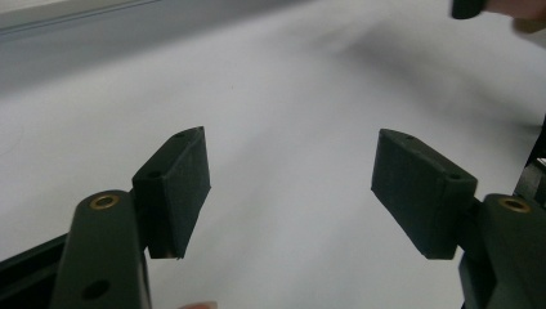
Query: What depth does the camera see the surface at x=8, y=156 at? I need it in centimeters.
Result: 13.9 cm
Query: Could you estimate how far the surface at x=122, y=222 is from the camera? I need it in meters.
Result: 0.064 m
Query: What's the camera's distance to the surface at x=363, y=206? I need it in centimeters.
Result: 18.7 cm
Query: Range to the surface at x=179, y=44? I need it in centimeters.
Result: 20.9 cm
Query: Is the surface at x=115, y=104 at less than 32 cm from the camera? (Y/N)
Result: Y
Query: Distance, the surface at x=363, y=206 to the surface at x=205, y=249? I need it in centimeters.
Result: 10.6 cm
